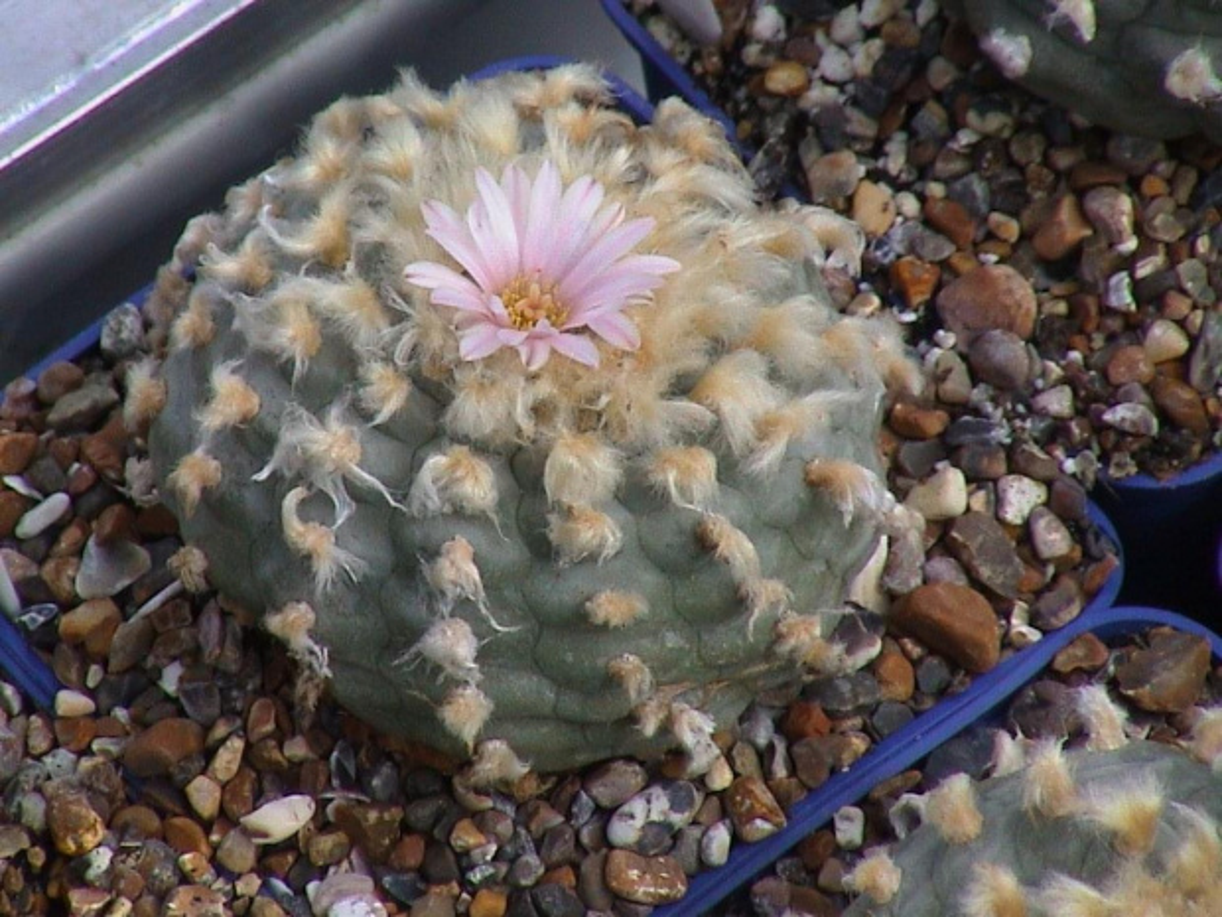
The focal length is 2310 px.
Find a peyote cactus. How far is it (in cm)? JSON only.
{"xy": [523, 421], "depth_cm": 21.6}
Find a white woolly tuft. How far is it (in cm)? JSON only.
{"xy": [322, 456], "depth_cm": 22.0}
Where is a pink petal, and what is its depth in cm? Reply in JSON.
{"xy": [495, 231], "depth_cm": 22.0}
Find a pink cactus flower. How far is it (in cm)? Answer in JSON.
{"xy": [539, 267], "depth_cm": 22.1}
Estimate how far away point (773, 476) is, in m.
0.23
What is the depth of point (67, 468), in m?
0.28
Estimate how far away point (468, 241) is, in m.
0.22
